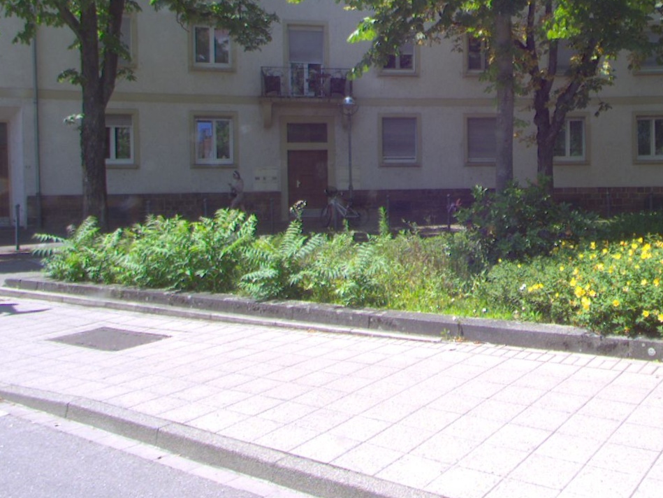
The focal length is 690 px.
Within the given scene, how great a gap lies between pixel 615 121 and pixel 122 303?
19.1 metres

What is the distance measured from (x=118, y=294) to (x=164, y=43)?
1524 cm

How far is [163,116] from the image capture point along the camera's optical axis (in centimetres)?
2286

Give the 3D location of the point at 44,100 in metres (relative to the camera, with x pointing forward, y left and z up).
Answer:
(21.99, 8.48, 4.33)

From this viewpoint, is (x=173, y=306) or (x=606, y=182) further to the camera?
(x=606, y=182)

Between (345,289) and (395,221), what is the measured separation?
14.8 m

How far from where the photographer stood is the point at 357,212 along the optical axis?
21102 mm

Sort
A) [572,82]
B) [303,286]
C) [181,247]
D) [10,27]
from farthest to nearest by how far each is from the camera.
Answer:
1. [10,27]
2. [572,82]
3. [181,247]
4. [303,286]

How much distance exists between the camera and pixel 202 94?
75.5 feet

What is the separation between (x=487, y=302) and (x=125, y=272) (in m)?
5.50

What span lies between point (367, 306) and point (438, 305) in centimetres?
76

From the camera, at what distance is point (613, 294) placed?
5.24 m

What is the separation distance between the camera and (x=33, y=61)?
2182cm

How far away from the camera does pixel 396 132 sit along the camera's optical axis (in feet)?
78.2

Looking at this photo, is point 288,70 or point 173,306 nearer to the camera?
point 173,306

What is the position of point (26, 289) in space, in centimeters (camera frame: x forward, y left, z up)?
(1068, 426, -51)

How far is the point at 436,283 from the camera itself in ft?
26.8

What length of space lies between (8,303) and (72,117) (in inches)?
534

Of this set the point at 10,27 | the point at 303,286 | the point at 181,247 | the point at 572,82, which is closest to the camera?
the point at 303,286

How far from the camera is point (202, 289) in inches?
344

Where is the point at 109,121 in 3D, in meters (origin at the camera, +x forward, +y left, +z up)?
(22.67, 6.83, 3.89)

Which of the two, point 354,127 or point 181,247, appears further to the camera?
point 354,127

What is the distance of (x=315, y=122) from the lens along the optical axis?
926 inches
